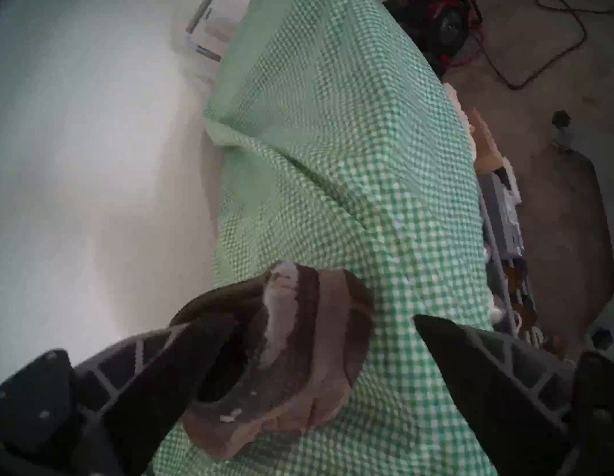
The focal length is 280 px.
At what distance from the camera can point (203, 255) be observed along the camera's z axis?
441mm

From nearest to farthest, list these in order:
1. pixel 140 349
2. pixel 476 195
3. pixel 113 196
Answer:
pixel 140 349
pixel 476 195
pixel 113 196

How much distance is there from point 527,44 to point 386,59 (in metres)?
1.265

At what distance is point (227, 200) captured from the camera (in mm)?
411

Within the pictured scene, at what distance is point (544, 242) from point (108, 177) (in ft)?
3.816

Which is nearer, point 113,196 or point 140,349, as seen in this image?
point 140,349

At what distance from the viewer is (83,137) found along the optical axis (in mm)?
369

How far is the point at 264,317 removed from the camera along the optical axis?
114 millimetres

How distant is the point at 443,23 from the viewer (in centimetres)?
102.2

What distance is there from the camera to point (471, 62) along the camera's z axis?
1.103 meters

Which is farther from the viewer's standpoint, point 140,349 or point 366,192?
point 366,192

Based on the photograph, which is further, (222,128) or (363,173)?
(222,128)

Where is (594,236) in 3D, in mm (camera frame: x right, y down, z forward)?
(894, -9, 697)

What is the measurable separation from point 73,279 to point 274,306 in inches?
13.49

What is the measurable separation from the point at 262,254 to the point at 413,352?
0.173m

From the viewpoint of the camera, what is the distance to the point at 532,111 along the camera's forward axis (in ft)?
2.936

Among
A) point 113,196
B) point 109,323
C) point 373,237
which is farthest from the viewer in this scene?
point 113,196

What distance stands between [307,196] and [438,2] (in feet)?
4.377

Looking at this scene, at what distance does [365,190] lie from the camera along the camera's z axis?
0.176 meters

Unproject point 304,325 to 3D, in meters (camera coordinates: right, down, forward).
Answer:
(-0.001, 0.035, 0.113)

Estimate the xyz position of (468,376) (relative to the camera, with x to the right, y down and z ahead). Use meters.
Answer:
(0.048, 0.042, 0.076)

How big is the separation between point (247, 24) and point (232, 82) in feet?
0.336

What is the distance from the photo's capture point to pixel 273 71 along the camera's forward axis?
33.3 centimetres
